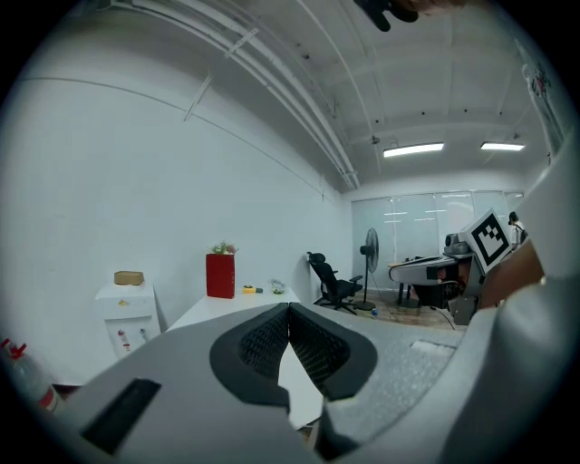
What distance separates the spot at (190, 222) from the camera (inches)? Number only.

35.3

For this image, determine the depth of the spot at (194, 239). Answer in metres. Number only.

0.915

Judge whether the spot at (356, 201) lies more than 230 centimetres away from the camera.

Yep.

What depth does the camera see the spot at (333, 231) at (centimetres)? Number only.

325.0

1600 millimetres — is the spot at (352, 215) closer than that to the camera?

Nope.

